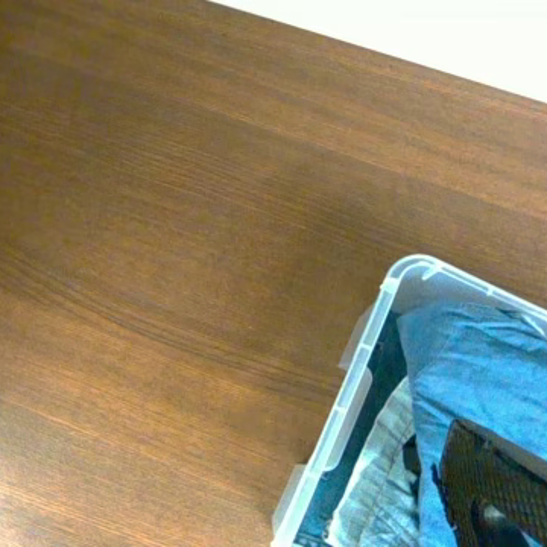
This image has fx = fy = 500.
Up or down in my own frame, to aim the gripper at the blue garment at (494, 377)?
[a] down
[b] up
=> [a] down
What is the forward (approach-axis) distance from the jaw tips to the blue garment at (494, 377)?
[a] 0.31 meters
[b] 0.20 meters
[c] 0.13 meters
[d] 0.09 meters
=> [b] 0.20 meters
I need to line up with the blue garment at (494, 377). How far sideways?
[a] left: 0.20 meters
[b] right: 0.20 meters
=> [b] right: 0.20 meters
